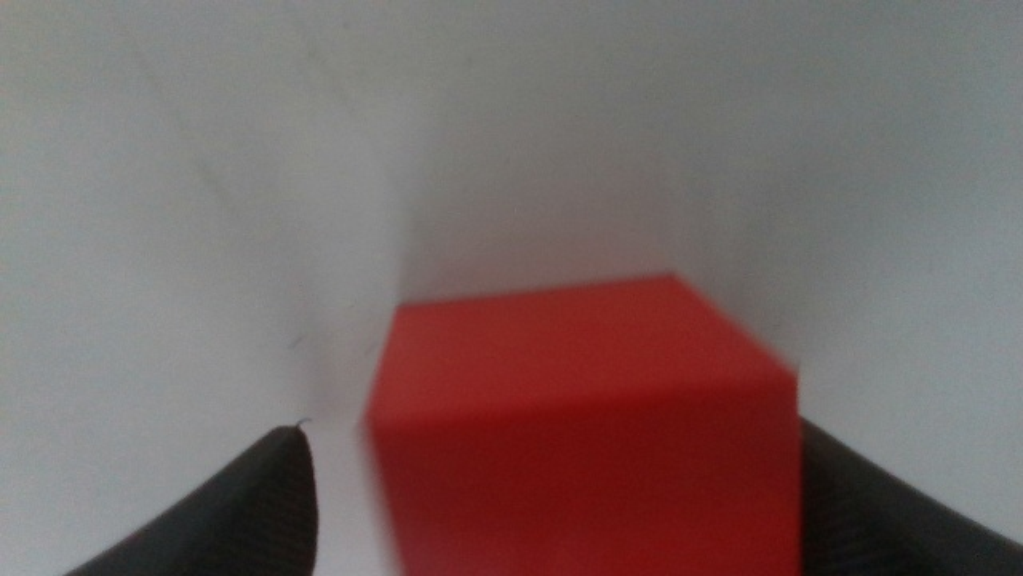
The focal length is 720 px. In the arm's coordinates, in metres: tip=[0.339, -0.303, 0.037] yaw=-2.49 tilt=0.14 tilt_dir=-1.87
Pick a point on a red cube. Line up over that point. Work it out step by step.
Red cube: pixel (584, 424)
Where the gripper would land: (535, 477)
Error right in the image: about 0.004 m
Error up in the image: about 0.018 m
Image right, in the arm's axes = (cos(yaw), sin(yaw)) = (cos(-2.49), sin(-2.49)) = (-0.795, -0.606)
Image up, in the arm's axes = (-sin(yaw), cos(yaw)) = (0.606, -0.795)
Move = error right * image right + error up * image up = 0.004 * (-0.795, -0.606) + 0.018 * (0.606, -0.795) = (0.008, -0.017) m
Goal = tip + move = (0.339, -0.303) + (0.008, -0.017) = (0.347, -0.320) m
Length of the move = sqrt(0.008^2 + (-0.017)^2) = 0.019 m
Lined up to begin with (within 0.02 m)? 0.019 < 0.02, so yes
